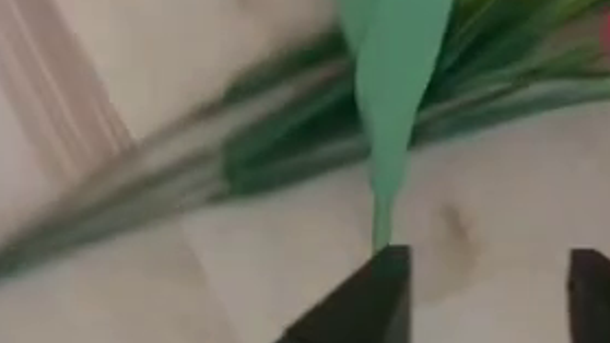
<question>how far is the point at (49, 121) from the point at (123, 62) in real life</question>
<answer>1.1 inches</answer>
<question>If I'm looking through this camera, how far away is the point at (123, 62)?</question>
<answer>8.0 inches</answer>
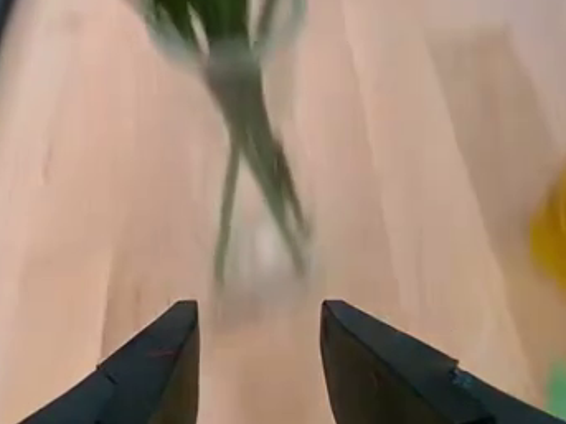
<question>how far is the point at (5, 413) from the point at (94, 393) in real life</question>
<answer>8.0 inches</answer>
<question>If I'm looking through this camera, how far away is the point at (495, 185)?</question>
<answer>11.3 inches</answer>
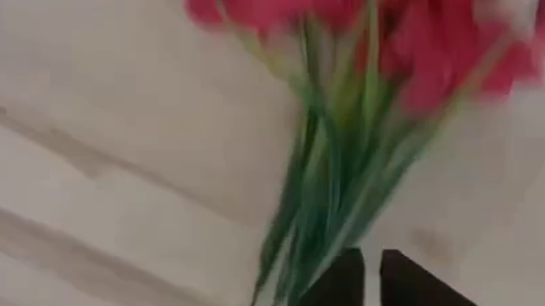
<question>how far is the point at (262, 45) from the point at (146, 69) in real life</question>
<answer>2.1 inches</answer>
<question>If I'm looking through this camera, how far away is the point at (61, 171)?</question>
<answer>8.7 inches</answer>
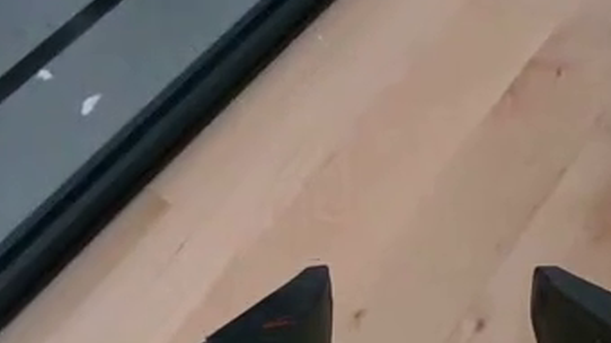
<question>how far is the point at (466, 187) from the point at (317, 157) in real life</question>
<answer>2.9 inches</answer>
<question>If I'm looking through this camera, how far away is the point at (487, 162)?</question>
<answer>10.4 inches</answer>
